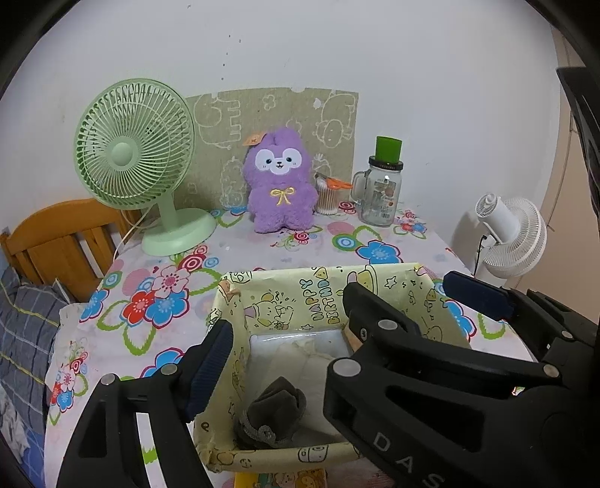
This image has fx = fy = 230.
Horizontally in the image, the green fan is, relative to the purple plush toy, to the left.
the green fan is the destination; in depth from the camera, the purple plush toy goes closer
